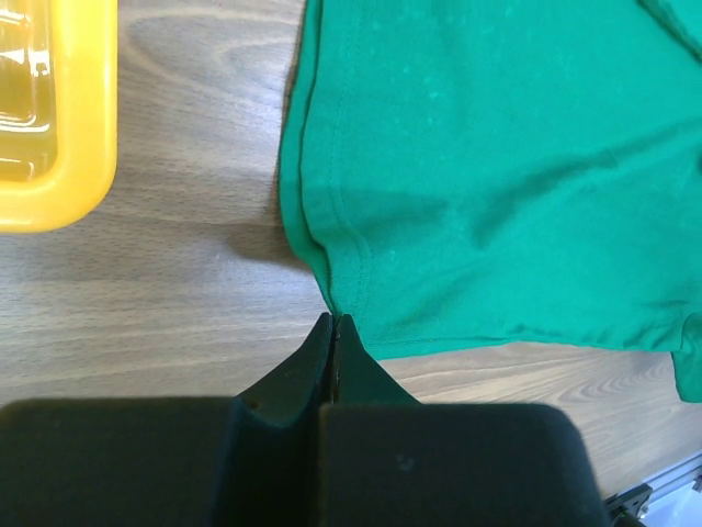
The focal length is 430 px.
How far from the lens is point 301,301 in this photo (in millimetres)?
215

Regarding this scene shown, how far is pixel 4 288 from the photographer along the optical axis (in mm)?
150

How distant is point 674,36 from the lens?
0.941 ft

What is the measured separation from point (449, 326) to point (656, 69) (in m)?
0.228

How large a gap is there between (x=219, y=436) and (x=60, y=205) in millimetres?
91

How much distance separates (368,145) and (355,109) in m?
0.018

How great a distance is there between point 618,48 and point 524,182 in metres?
0.103

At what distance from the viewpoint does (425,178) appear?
22.8 cm

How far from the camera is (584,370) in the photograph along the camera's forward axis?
401 millimetres

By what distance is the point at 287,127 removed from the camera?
0.592 feet

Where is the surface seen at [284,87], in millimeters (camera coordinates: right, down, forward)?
(-29, -75, 176)

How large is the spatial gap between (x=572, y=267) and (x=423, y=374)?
0.146 metres

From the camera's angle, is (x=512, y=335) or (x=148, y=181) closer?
(x=148, y=181)

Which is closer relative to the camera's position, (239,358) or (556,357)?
(239,358)

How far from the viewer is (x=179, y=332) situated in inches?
7.43

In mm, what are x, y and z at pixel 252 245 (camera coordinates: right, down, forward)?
(-45, -11, 192)

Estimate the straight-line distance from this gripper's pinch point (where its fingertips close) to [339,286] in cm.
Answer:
6.2

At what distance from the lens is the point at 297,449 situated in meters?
0.049

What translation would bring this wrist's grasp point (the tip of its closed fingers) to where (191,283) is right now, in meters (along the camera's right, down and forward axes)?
(-0.064, -0.010, 0.035)

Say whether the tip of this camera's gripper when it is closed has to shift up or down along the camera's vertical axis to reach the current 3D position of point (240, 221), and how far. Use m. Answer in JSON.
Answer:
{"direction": "up", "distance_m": 0.037}

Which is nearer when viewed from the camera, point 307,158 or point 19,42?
point 19,42

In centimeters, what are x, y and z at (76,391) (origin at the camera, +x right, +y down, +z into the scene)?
(-11.4, 5.0, 17.5)

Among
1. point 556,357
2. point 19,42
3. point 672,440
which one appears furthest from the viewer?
point 672,440

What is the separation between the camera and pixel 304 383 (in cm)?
8.6

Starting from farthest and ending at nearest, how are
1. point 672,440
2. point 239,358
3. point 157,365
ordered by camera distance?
point 672,440 > point 239,358 > point 157,365

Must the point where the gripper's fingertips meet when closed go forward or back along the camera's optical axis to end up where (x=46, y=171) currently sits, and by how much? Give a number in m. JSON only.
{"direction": "back", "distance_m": 0.053}

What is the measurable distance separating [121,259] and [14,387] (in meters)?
0.063
